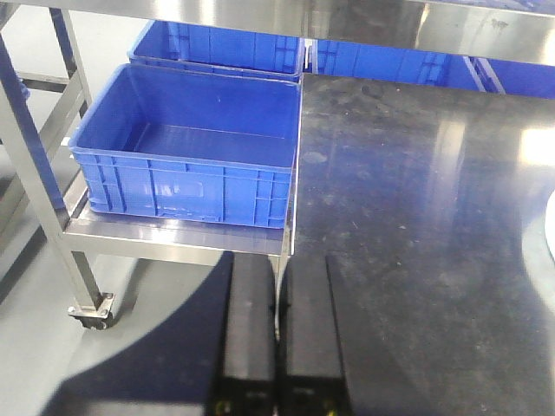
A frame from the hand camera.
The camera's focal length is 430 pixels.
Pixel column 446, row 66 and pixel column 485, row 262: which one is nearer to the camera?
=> pixel column 485, row 262
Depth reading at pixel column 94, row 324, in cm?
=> 116.5
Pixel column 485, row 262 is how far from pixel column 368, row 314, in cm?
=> 11.9
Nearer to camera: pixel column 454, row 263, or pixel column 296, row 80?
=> pixel column 454, row 263
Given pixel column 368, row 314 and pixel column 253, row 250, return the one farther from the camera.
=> pixel column 253, row 250
